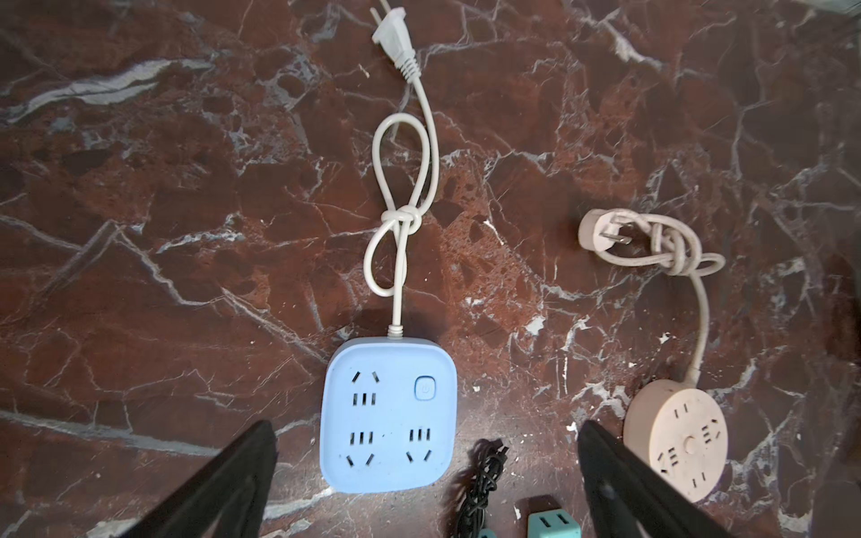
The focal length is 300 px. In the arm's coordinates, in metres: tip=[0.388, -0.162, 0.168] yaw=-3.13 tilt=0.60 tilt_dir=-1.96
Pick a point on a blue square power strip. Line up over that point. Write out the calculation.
Blue square power strip: at (390, 393)
Spot straight below the gripper: (378, 359)
Error right in the image ≈ 0.008 m
Error up in the image ≈ -0.023 m
Image right, in the arm's axes = (cos(yaw), sin(yaw)) = (cos(-3.13), sin(-3.13)) = (-1.000, -0.012)
Image up, in the arm's axes = (-sin(yaw), cos(yaw)) = (0.012, -1.000)
Move = error right × image right + error up × image up = 0.008 × (-1.000, -0.012) + (-0.023) × (0.012, -1.000) = (-0.008, 0.023) m
Goal = tip + move = (0.388, -0.162) + (-0.008, 0.023) = (0.380, -0.139) m
Distance to move = √((-0.008)² + 0.023²) = 0.024 m
Lined up to begin with (within 0.02 m)? 0.024 ≥ 0.02, so no
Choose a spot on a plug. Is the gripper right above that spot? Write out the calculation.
Plug: at (602, 223)
Spot straight below the gripper: (378, 359)
Error right in the image ≈ 0.195 m
Error up in the image ≈ 0.103 m
Image right, in the arm's axes = (cos(yaw), sin(yaw)) = (cos(-3.13), sin(-3.13)) = (-1.000, -0.012)
Image up, in the arm's axes = (-sin(yaw), cos(yaw)) = (0.012, -1.000)
Move = error right × image right + error up × image up = 0.195 × (-1.000, -0.012) + 0.103 × (0.012, -1.000) = (-0.194, -0.105) m
Goal = tip + move = (0.388, -0.162) + (-0.194, -0.105) = (0.194, -0.267) m
Distance to move = √((-0.194)² + (-0.105)²) = 0.221 m
Lined up (within 0.02 m)? 0.221 ≥ 0.02, so no
